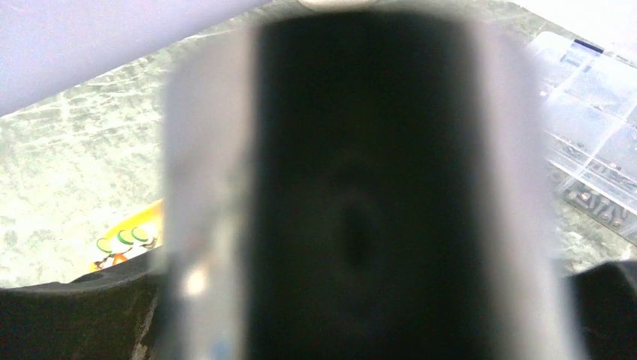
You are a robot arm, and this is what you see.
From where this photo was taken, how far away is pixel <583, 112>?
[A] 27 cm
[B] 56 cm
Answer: A
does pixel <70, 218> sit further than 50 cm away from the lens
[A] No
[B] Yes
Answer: A
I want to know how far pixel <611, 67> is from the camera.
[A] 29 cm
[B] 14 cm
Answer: A
